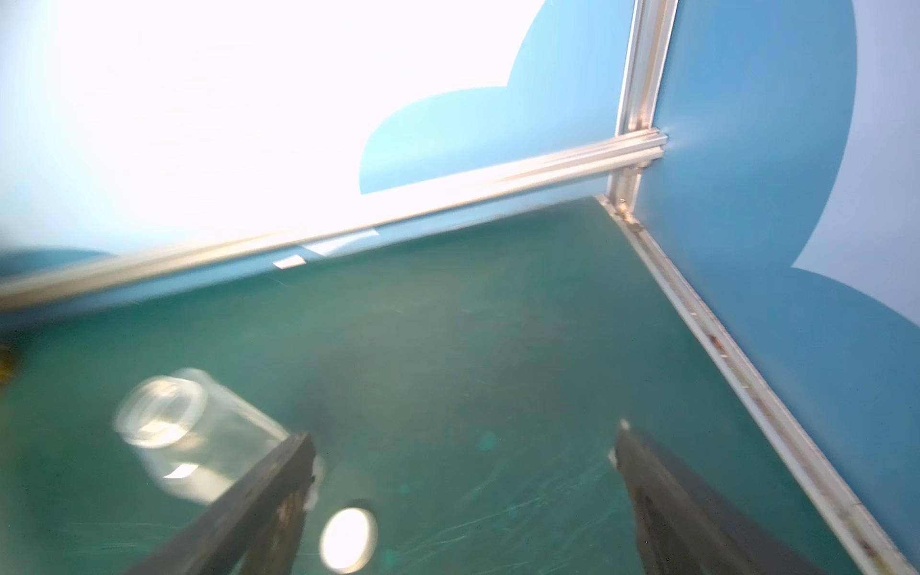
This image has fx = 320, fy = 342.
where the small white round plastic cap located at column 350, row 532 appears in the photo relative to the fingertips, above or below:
below
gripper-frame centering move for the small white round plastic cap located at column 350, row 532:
10.2 centimetres left, 22.8 centimetres down
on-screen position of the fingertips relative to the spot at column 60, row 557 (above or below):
above
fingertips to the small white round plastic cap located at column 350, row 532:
26.6 centimetres
